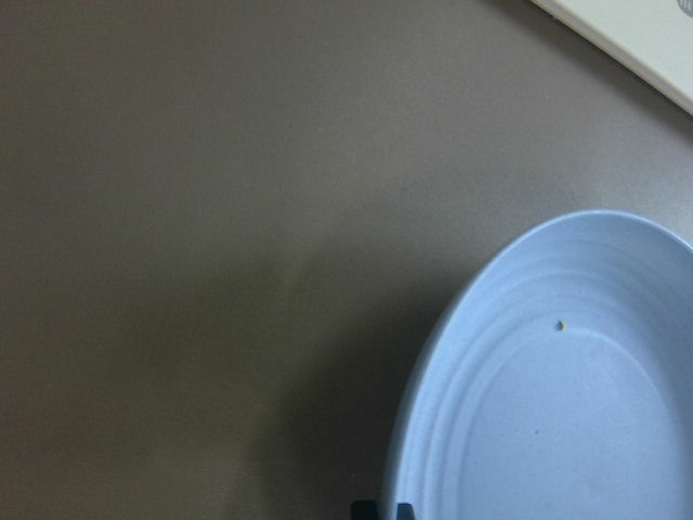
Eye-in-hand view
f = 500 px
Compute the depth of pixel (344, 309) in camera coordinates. 18.9 cm
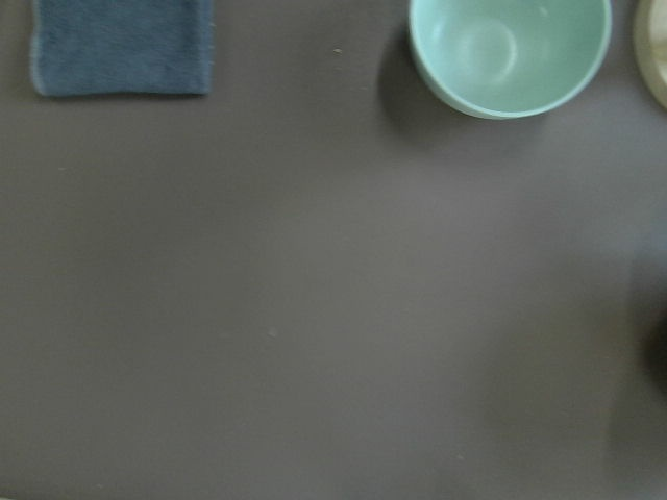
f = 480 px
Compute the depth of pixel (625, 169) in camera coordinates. 37.5 cm
